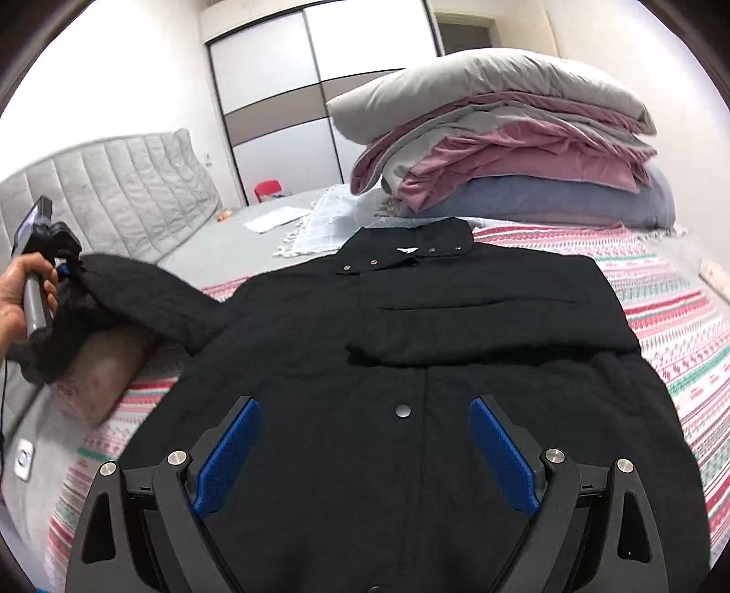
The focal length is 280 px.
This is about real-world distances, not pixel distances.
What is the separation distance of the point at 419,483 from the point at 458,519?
0.046 meters

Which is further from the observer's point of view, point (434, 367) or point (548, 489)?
point (434, 367)

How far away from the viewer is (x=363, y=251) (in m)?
0.524

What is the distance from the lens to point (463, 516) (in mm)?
163

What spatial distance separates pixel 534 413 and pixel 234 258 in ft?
2.446

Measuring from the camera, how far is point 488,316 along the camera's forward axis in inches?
11.54

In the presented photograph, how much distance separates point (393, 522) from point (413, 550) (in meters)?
0.028

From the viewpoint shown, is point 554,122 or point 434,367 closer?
point 434,367

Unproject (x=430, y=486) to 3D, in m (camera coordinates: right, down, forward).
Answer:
(0.051, 0.136, 0.189)

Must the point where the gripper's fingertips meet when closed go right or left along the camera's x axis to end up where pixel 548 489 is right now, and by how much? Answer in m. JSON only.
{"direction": "right", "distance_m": 0.049}

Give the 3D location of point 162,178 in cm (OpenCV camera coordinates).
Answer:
(-86.4, -58.0, 84.9)

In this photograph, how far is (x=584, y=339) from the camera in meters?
0.233

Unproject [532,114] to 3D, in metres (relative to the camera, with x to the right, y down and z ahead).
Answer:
(0.371, -0.448, 0.424)

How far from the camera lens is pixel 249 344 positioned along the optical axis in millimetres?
348

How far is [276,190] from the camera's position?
159.9 centimetres

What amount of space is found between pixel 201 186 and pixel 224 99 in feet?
2.814

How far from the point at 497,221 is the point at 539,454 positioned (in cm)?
62.3

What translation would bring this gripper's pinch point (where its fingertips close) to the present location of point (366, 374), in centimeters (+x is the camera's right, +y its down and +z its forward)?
(-0.1, 2.7, 16.7)

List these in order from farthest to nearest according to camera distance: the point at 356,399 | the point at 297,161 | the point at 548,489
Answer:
the point at 297,161
the point at 356,399
the point at 548,489

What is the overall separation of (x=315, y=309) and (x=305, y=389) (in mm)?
147

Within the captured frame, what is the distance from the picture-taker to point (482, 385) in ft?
0.836

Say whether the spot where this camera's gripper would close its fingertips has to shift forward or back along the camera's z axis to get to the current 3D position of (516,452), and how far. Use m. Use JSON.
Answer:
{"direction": "back", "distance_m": 0.058}

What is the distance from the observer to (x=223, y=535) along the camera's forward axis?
6.31 inches

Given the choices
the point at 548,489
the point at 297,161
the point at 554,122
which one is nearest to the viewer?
the point at 548,489

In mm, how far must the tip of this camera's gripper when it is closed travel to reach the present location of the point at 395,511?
125

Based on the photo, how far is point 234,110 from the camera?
1356mm

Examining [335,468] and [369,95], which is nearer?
[335,468]
